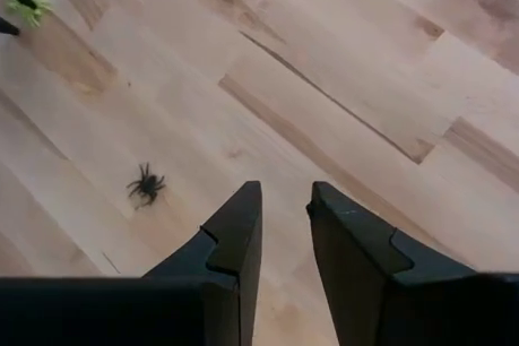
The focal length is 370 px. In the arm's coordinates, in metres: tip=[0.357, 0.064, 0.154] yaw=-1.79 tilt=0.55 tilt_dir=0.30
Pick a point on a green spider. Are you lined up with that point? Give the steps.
Green spider: pixel (31, 16)
Going straight down, the gripper lands at: (340, 193)
Offset right in the picture ≈ -0.282 m
Offset up in the picture ≈ 0.164 m
Picture right, in the arm's axes = (cos(yaw), sin(yaw)) = (cos(-1.79), sin(-1.79)) = (-0.217, -0.976)
Picture up, in the arm's axes = (-sin(yaw), cos(yaw)) = (0.976, -0.217)
Move = offset right × picture right + offset up × picture up = -0.282 × (-0.217, -0.976) + 0.164 × (0.976, -0.217) = (0.221, 0.240) m
Target = tip + move = (0.357, 0.064) + (0.221, 0.240) = (0.578, 0.304) m
Length of the move = √(0.221² + 0.240²) = 0.326 m
Lined up (within 0.02 m)? 0.326 ≥ 0.02, so no
